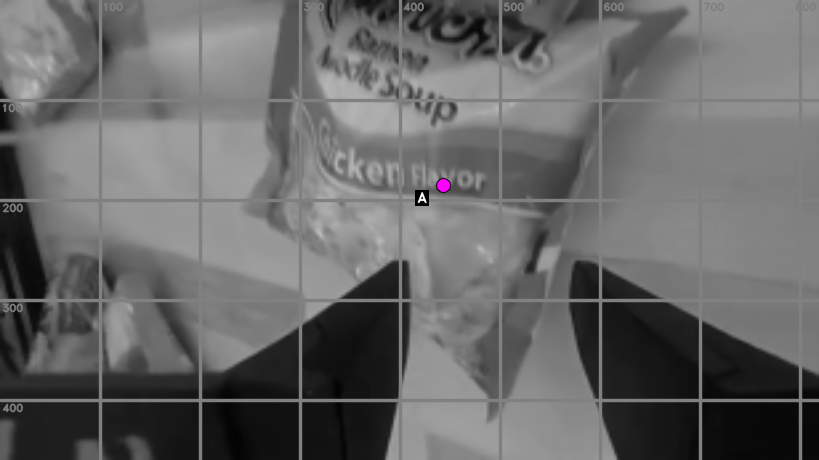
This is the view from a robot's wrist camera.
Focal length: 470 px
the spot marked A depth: 13 cm
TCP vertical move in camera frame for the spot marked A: Up
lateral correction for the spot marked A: Left
